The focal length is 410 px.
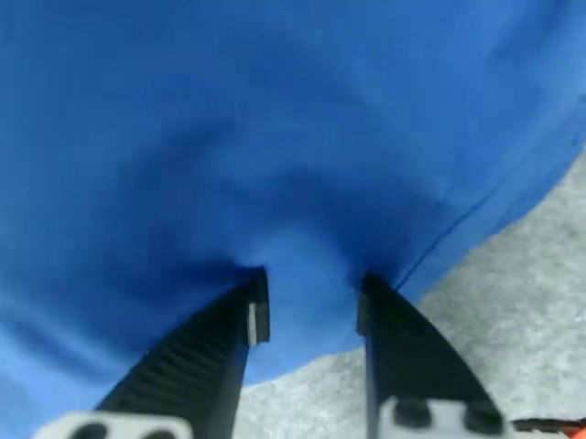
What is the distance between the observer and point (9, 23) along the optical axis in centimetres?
9.7

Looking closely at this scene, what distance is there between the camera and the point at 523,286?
15.7cm

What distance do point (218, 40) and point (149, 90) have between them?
22 mm

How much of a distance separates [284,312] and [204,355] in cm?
5.2

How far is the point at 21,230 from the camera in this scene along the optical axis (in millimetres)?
121

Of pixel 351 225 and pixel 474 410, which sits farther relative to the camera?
pixel 351 225

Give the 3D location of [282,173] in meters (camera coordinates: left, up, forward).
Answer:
(0.003, 0.014, 0.122)

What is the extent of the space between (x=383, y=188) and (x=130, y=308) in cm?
9.1

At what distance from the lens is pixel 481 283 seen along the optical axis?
0.155 meters

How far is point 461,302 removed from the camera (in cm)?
15.9

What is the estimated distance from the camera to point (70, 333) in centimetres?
13.8

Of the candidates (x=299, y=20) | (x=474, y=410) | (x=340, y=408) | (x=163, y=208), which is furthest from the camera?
(x=340, y=408)

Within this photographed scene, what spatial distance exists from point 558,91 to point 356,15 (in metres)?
0.059

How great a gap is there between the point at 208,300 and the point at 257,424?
0.255 ft

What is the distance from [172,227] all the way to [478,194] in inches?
3.71

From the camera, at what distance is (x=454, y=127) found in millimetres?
119

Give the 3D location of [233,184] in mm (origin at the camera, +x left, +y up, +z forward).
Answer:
(17, 11, 122)

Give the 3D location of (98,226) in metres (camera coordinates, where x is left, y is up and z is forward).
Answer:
(0.057, -0.002, 0.123)

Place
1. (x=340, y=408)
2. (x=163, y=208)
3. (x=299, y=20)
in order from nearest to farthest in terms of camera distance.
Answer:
(x=299, y=20)
(x=163, y=208)
(x=340, y=408)

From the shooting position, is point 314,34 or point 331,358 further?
point 331,358

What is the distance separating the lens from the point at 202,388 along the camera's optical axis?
0.282 feet

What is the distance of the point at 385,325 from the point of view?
0.348 ft
